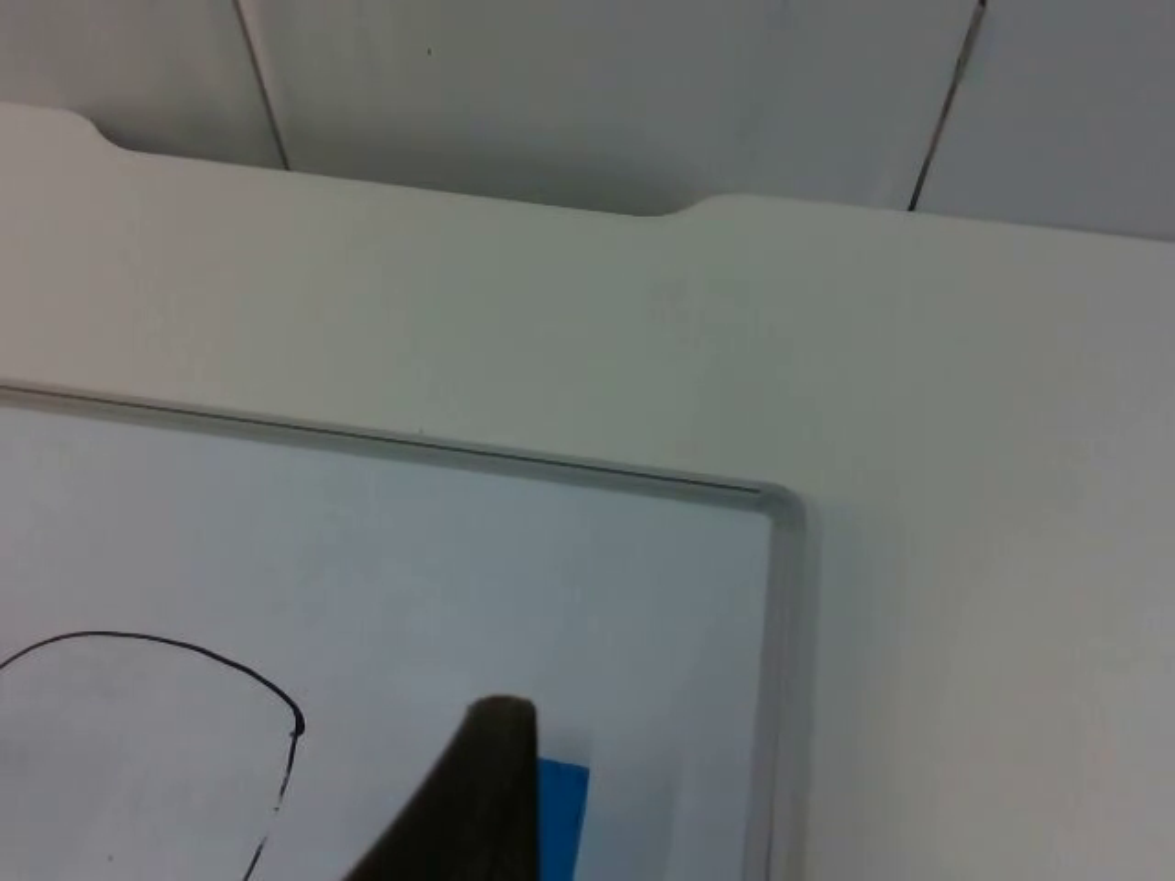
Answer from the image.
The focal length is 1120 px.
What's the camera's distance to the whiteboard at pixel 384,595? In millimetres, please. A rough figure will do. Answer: 532 mm
